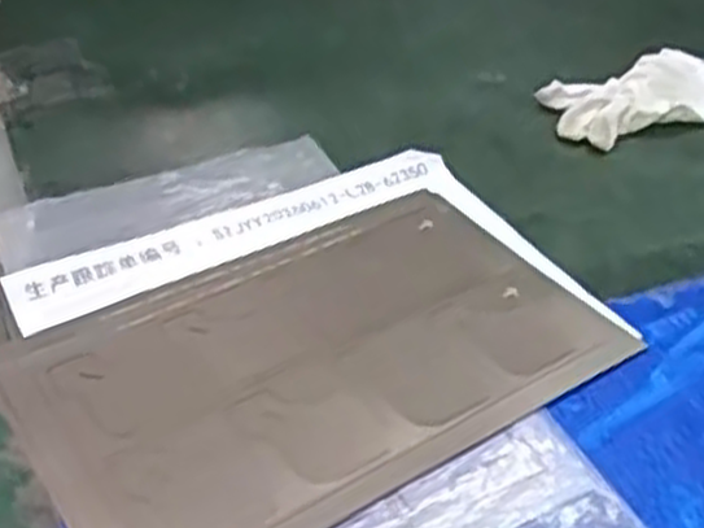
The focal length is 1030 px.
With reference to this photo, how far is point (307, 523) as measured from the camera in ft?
1.517

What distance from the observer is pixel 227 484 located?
1.567ft

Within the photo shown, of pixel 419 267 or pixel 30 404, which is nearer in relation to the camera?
pixel 30 404

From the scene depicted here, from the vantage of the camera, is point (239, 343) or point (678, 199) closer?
point (239, 343)

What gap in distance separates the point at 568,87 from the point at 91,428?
443 millimetres

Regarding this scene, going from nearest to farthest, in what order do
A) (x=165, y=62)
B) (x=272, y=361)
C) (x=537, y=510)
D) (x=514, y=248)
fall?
(x=537, y=510)
(x=272, y=361)
(x=514, y=248)
(x=165, y=62)

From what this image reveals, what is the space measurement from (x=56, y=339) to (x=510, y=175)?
0.320 metres

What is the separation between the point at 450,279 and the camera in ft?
1.966

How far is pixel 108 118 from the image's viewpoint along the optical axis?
2.402 ft

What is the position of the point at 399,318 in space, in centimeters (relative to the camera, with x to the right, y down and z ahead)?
(2.7, 3.0, 57.7)

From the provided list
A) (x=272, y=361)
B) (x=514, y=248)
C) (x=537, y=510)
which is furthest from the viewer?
(x=514, y=248)

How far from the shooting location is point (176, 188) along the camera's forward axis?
657 millimetres

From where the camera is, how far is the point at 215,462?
489 mm

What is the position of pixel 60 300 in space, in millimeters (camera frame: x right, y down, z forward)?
(-162, 20, 568)

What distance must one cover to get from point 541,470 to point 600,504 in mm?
30

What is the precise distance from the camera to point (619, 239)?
644 mm

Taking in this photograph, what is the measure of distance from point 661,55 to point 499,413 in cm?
42.2

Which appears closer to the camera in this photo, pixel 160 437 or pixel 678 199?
pixel 160 437

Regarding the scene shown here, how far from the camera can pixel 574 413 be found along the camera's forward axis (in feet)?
1.715

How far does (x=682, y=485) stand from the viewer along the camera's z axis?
0.491 m

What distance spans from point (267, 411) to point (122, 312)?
0.105 metres

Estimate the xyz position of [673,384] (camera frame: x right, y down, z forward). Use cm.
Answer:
(16.6, 6.2, 54.0)

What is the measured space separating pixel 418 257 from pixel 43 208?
0.237 meters
